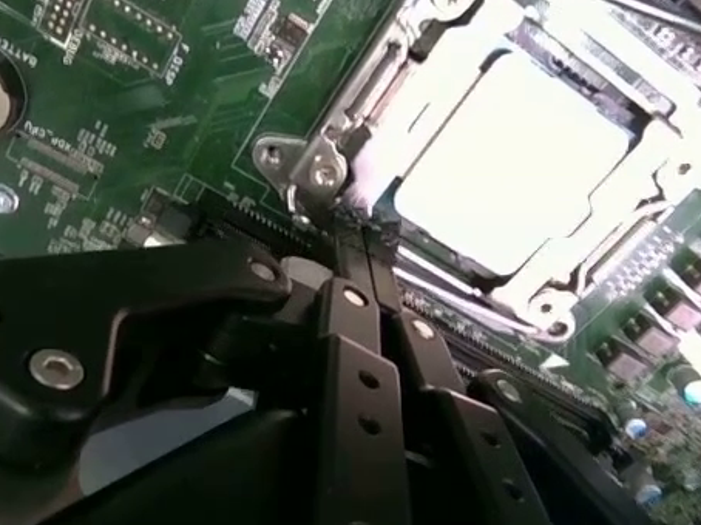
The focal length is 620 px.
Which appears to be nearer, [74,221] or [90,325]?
[90,325]

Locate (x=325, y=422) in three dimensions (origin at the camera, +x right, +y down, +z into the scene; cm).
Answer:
(-0.3, 2.1, 7.9)

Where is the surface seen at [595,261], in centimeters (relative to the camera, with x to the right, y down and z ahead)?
(6.2, 0.0, 16.2)

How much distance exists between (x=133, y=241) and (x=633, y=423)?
0.153 m

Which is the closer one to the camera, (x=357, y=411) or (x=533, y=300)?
(x=357, y=411)

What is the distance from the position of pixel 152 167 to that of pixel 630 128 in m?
0.112

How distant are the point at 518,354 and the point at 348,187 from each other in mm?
75

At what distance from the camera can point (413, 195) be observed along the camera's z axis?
0.147m

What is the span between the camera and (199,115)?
142mm

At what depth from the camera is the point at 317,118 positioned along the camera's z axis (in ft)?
0.475

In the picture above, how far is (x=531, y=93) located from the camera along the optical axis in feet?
0.447

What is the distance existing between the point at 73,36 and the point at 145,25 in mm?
16

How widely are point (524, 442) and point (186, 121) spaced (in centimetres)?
10.1

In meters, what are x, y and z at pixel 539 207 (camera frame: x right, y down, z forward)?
(0.045, -0.013, 0.151)

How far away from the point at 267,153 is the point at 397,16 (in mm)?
42

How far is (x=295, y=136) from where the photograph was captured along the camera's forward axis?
5.76 inches

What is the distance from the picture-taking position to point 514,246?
15.5 cm

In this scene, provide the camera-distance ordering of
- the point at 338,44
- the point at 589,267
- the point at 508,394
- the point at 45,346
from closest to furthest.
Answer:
the point at 45,346 → the point at 508,394 → the point at 338,44 → the point at 589,267

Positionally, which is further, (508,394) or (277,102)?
(277,102)

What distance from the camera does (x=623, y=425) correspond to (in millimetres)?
189

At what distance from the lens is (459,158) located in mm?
143

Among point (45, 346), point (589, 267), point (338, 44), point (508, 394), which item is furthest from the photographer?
point (589, 267)

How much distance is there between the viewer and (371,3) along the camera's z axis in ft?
0.438
